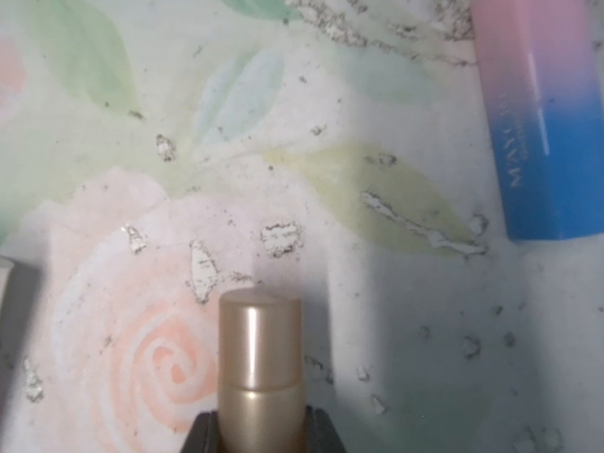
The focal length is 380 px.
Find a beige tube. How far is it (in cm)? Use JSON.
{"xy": [260, 358], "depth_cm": 8.3}
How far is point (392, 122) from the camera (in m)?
0.113
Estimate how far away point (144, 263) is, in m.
0.107
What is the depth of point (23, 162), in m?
0.107
